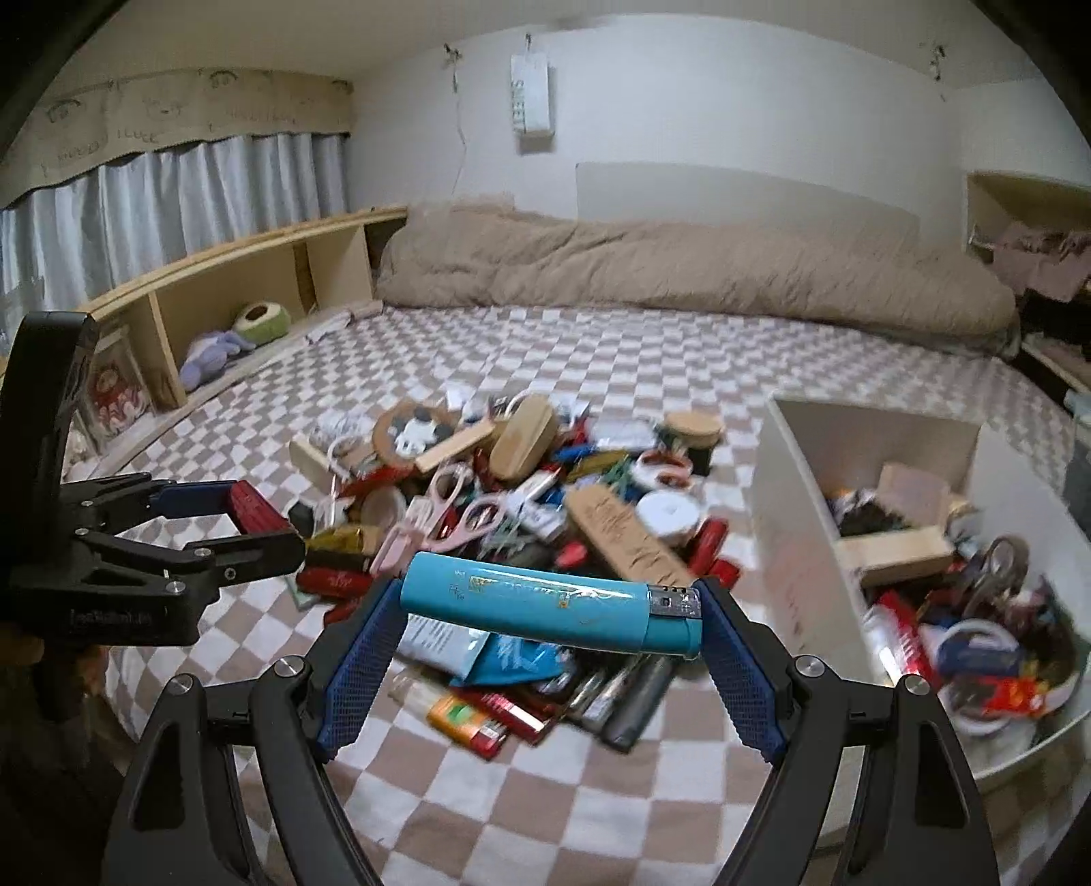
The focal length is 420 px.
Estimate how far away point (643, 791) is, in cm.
17.1
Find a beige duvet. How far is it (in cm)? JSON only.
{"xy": [464, 253], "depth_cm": 101.3}
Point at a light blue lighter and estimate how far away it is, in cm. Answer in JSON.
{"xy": [570, 610], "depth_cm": 10.0}
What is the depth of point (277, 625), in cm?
27.2
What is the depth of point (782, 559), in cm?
24.4
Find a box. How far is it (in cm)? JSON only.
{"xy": [812, 447], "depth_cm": 31.7}
